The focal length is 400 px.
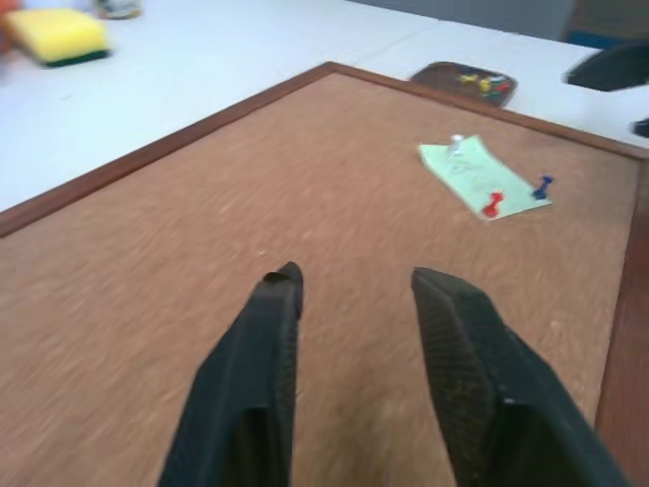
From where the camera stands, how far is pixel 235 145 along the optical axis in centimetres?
26.7

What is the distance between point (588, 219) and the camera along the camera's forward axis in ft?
0.733

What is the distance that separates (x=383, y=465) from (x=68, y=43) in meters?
0.462

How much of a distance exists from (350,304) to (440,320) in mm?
89

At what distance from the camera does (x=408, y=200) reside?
229 mm

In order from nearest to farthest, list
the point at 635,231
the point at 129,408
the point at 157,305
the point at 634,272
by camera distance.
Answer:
1. the point at 129,408
2. the point at 157,305
3. the point at 634,272
4. the point at 635,231

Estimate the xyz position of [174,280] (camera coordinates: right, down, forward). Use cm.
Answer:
(-6.6, 1.4, 17.7)

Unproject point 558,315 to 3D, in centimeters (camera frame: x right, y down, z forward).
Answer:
(10.1, 2.8, 17.2)

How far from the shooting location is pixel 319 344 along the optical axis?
15.6 cm

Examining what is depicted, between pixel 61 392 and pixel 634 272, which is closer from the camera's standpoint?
pixel 61 392

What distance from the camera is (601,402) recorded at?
0.468ft

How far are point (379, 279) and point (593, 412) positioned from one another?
0.093 m

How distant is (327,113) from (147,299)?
0.669ft

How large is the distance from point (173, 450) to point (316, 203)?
6.80 inches

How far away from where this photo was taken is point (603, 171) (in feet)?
0.861

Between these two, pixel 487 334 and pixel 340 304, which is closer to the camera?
pixel 487 334

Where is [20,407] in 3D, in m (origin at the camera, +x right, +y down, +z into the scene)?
(-0.102, 0.053, 0.134)

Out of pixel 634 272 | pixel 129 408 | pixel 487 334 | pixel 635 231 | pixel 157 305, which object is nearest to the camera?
pixel 487 334

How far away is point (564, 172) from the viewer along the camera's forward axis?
25.9 centimetres

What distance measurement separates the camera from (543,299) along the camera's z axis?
0.583 feet

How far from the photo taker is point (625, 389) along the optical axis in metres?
0.147

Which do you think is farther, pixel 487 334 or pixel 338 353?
pixel 338 353

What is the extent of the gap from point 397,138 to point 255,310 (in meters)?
0.233
